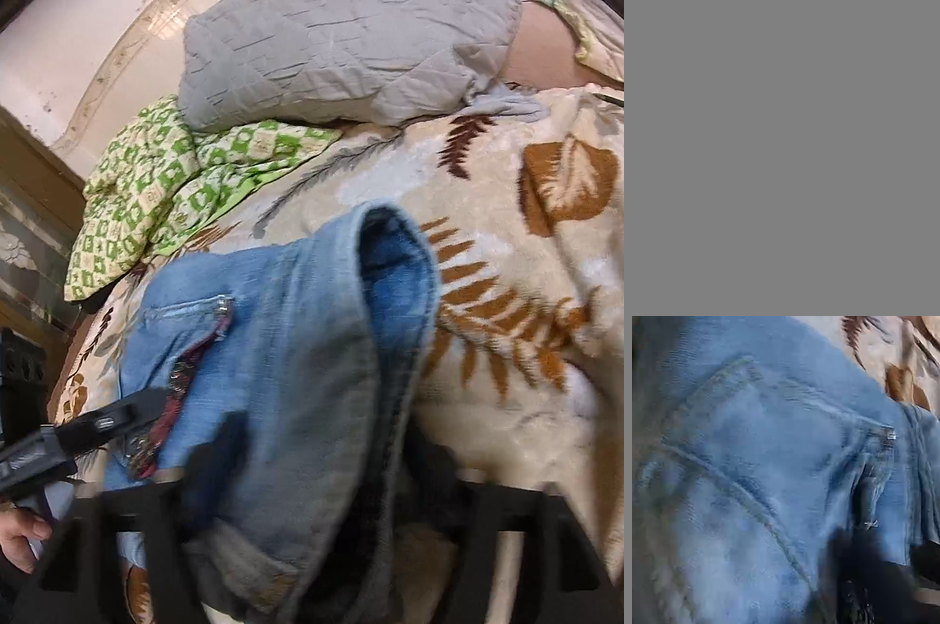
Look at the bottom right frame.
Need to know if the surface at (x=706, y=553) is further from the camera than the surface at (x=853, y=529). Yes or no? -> no
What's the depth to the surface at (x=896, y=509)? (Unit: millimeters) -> 150
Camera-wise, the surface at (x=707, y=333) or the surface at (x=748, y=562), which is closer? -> surface at (x=748, y=562)
